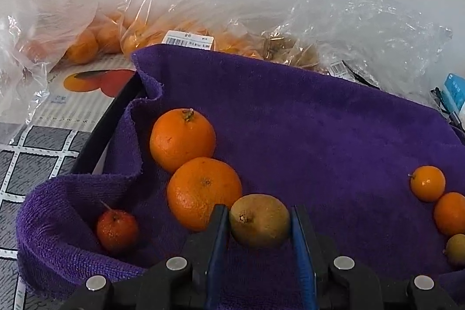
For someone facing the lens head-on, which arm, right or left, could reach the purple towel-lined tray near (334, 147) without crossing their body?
Left.
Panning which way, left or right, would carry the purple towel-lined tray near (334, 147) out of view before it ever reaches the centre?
Left.
